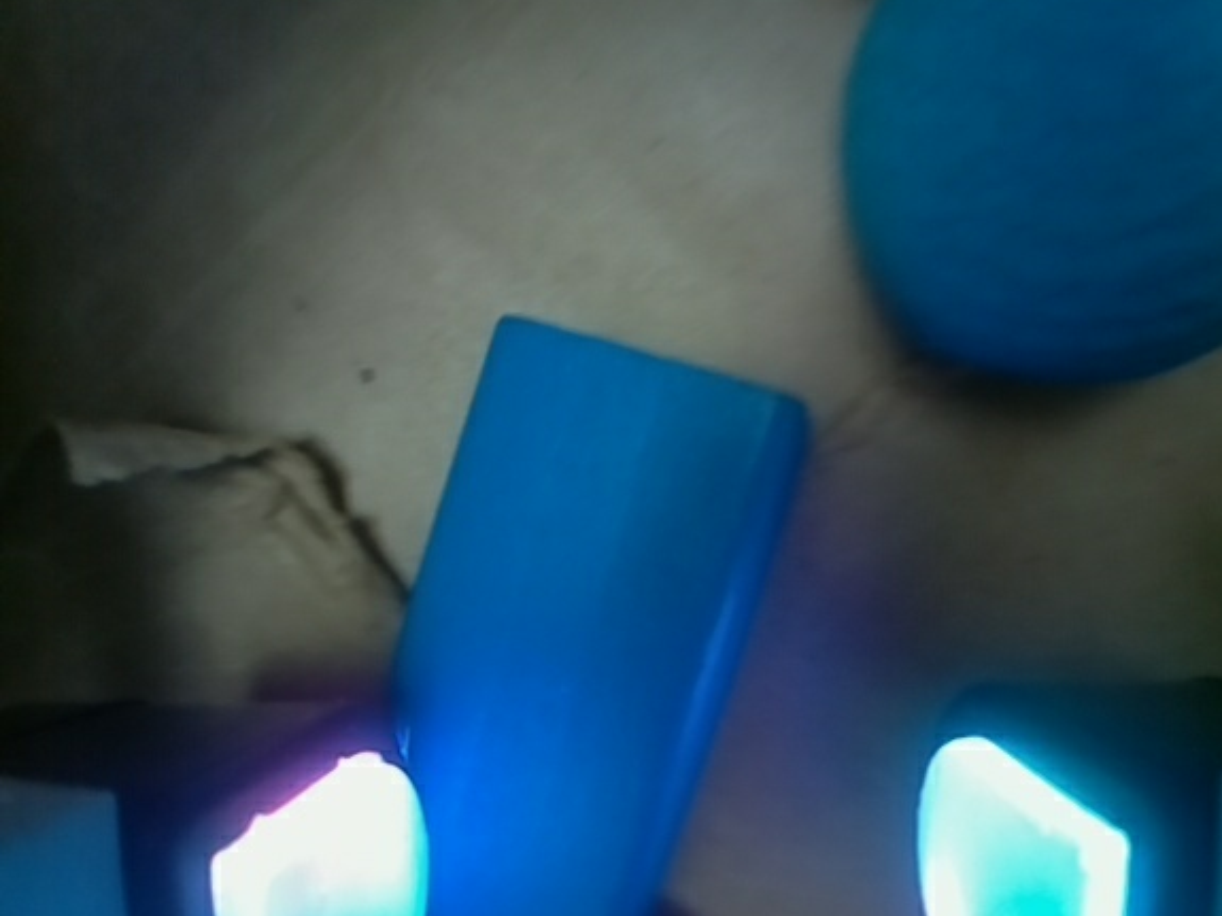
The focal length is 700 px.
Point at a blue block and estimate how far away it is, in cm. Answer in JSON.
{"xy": [617, 504], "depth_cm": 7.3}
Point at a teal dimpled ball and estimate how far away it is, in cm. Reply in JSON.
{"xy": [1097, 171], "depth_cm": 4.8}
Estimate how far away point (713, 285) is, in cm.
7.7
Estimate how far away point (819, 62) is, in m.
0.074
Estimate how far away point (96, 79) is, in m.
0.076
